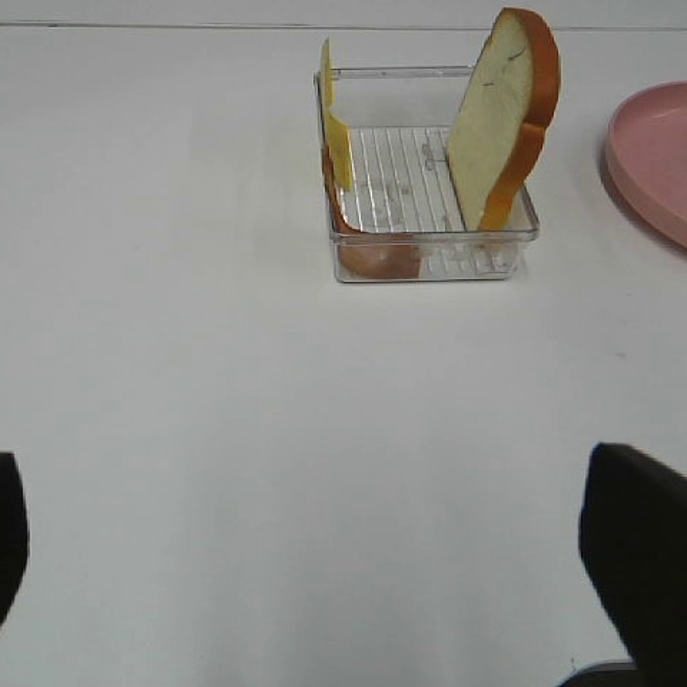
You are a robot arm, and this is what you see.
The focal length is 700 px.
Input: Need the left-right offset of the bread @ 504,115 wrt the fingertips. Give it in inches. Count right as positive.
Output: 5.3
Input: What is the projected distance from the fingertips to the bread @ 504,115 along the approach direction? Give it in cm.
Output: 36.7
